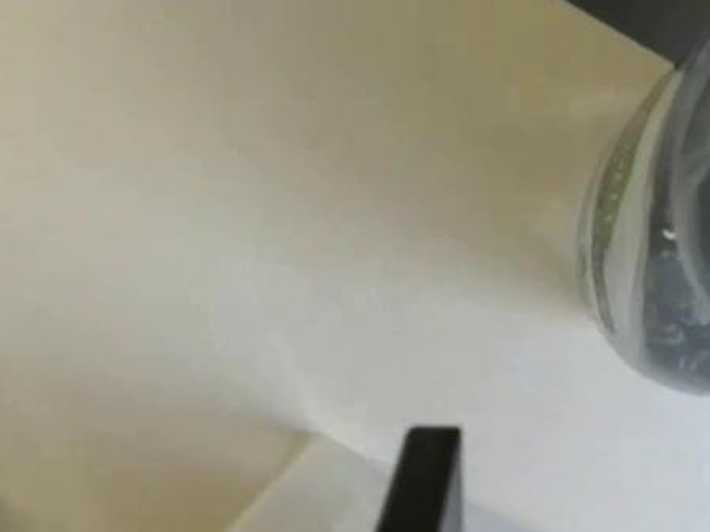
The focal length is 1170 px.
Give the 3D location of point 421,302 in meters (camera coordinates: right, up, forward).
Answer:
(0.020, -0.011, 0.346)

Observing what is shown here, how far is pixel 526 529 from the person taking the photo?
0.343 meters

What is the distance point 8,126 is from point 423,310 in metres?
0.129

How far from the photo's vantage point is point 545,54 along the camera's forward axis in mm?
342

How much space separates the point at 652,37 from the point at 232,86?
0.763ft

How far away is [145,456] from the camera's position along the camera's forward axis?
1.163 ft

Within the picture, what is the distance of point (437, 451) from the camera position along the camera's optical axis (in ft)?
0.479

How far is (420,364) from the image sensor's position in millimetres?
346

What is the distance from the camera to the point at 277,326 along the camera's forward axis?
1.150 feet

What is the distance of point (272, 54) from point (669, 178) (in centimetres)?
18.8

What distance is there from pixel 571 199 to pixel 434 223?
1.61 inches

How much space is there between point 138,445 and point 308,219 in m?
0.083

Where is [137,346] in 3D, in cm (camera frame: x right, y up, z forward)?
(-6.2, -2.4, 35.5)

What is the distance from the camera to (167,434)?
0.354m

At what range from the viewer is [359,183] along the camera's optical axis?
0.348 meters

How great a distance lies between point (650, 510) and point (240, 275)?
141 mm

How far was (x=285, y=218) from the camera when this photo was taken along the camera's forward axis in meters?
0.350

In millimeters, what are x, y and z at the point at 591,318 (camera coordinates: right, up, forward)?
(70, -15, 341)
